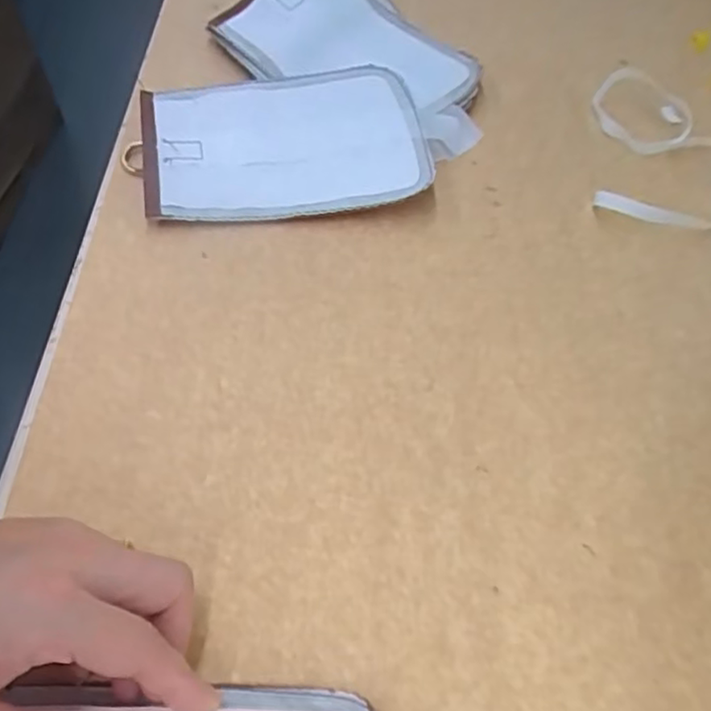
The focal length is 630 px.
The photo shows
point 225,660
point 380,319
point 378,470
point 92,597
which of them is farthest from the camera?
point 380,319

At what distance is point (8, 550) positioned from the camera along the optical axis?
0.22m

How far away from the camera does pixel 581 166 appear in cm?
45.0

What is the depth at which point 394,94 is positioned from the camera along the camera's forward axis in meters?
0.45

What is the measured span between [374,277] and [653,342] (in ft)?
0.53

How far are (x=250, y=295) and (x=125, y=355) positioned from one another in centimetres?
7.9

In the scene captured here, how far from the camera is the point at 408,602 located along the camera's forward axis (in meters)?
0.28

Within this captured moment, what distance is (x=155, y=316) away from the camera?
35.0 centimetres

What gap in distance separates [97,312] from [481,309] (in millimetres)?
220

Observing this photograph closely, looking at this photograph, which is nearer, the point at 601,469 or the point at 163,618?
the point at 163,618

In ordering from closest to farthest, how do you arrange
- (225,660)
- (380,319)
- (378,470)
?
(225,660) → (378,470) → (380,319)

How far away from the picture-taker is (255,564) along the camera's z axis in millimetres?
284

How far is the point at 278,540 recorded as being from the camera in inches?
11.46

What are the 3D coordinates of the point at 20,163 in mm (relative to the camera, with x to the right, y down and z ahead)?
(-718, -410, 1319)

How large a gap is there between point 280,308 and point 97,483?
136 mm

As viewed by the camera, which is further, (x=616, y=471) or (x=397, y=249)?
(x=397, y=249)

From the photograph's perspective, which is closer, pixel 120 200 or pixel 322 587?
pixel 322 587

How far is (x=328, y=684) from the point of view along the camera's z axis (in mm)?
264

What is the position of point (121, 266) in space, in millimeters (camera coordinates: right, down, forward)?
(-139, -53, 367)

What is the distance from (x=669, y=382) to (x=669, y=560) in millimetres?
98

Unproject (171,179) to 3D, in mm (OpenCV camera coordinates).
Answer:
(-119, -113, 402)

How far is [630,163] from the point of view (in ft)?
1.49

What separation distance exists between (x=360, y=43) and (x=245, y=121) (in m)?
0.11
